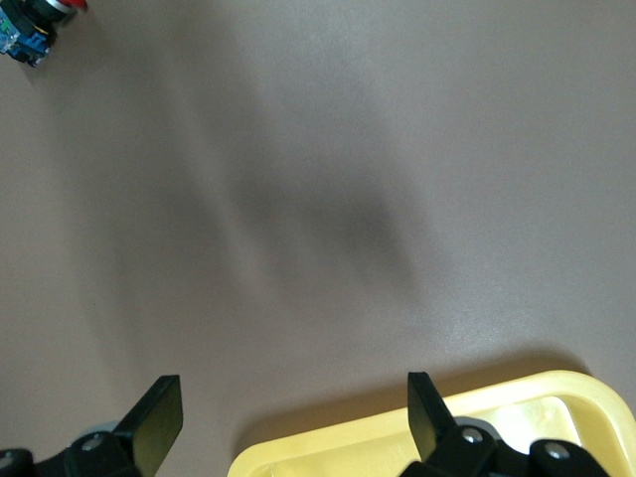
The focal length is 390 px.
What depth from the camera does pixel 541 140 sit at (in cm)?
25.6

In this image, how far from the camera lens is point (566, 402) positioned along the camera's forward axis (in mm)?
244

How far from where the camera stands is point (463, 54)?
0.879 ft

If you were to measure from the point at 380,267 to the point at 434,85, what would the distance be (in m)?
0.14

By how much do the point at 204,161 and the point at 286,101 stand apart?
0.08 metres

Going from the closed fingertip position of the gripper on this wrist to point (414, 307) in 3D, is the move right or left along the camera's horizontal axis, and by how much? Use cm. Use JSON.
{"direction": "right", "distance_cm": 7.7}

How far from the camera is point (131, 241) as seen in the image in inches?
12.58

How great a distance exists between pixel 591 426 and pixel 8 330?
46.2 cm

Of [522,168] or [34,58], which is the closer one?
[522,168]

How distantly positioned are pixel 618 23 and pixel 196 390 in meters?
0.40

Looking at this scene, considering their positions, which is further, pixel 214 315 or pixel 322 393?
pixel 214 315

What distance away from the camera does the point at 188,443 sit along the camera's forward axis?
0.996ft

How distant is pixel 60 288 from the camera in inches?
13.11

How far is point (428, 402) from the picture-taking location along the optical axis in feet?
0.41

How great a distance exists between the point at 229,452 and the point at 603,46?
1.283ft

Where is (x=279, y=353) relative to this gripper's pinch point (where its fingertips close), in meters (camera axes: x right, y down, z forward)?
(-0.020, 0.026, 0.126)

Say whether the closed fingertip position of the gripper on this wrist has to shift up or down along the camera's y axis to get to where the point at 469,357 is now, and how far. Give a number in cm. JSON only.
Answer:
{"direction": "down", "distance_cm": 2.0}

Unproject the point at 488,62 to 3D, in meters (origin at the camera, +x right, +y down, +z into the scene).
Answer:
(0.117, -0.123, 0.265)

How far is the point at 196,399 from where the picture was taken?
30.3 cm

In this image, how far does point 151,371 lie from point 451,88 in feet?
1.04

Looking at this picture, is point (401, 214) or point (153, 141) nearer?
point (401, 214)

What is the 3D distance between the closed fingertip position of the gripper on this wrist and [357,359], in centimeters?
12.3

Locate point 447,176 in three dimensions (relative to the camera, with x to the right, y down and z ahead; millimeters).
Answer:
(89, -45, 268)

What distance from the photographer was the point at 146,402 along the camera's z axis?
0.12 meters

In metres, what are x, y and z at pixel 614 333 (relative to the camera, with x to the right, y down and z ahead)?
(0.188, 0.060, 0.243)
